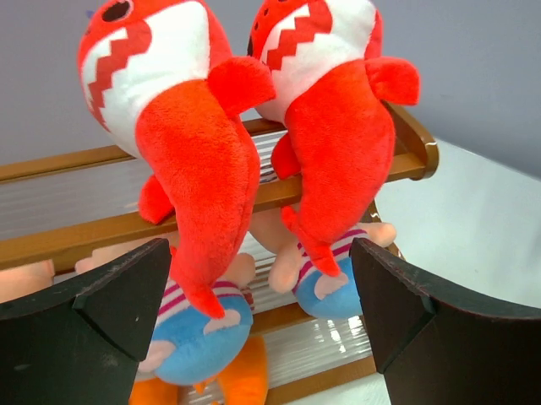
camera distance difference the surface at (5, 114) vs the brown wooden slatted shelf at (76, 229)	0.161 m
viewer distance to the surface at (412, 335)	0.086 m
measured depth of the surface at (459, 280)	0.514 m
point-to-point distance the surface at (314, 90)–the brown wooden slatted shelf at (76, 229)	0.188 m
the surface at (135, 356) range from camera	0.114 m
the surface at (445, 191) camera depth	0.639 m
